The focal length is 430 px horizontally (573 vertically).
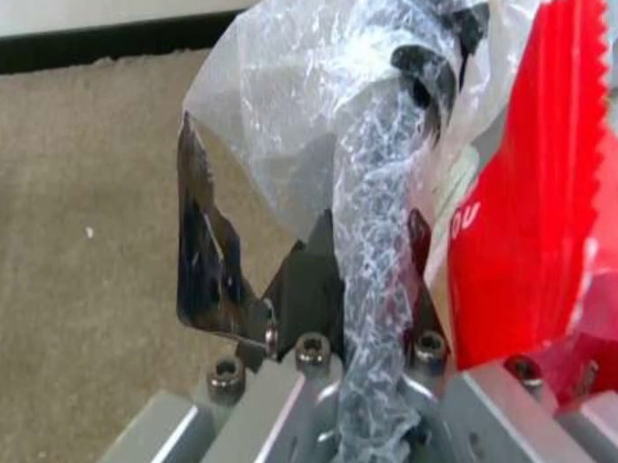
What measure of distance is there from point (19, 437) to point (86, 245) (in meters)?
0.201

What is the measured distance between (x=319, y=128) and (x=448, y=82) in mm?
36

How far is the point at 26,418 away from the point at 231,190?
0.327 m

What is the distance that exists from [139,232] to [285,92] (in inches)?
19.48

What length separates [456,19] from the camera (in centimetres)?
11.9

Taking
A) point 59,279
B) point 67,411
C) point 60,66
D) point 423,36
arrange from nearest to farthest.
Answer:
point 423,36
point 67,411
point 59,279
point 60,66

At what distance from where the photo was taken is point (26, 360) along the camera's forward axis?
45.8 centimetres

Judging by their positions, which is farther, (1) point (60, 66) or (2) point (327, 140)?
(1) point (60, 66)

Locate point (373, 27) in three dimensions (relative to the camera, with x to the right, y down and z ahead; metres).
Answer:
(0.018, -0.042, 0.120)

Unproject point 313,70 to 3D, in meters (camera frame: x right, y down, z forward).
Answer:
(0.001, -0.034, 0.123)

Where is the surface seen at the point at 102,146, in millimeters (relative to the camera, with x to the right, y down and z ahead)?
(-321, -99, 674)

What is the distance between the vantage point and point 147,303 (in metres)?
0.509

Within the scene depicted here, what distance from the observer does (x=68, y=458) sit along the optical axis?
401 mm

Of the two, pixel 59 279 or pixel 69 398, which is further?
pixel 59 279

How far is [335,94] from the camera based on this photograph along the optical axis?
0.390 ft

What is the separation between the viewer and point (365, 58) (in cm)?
11.7

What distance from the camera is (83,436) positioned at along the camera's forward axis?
1.357ft

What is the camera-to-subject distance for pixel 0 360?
1.495ft

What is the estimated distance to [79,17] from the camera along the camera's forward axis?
2.535ft

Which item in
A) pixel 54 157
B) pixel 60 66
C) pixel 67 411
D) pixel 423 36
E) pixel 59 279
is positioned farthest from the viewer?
pixel 60 66

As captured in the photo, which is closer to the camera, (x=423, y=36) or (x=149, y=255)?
(x=423, y=36)

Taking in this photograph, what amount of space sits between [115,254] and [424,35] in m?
0.519

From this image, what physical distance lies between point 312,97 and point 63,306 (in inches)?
19.04
